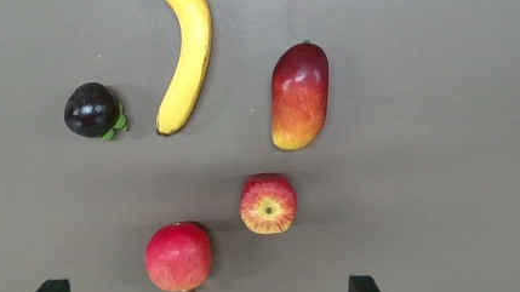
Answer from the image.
**Moving leftward in the image from the banana, is the gripper heading toward or away from the apple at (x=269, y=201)? Return JSON.**
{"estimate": "away from"}

**Working rightmost-first in the camera view, which should be grasped before the other, the apple or the banana? Return JSON.**
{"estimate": "the apple"}

**If the photo were rotated 90 degrees clockwise, which would be further left: the apple or the banana? Return JSON.**
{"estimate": "the apple"}

**If y counts upward from the bottom of the image, does min(y of the banana, y of the apple) equal the y of the banana? Return JSON.**
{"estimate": "no"}

